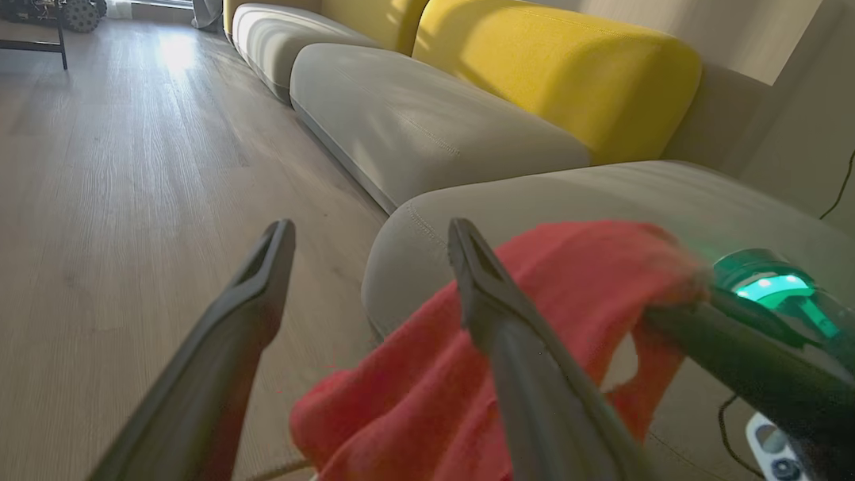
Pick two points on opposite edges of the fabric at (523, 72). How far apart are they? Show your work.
Actual size ~ 107.6 cm
Endpoints: (415, 47), (685, 111)
Size in the image = sqrt((685 - 415)**2 + (111 - 47)**2) = 277 px
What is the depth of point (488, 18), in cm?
145.2
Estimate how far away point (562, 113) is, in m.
1.189
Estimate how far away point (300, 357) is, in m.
0.712
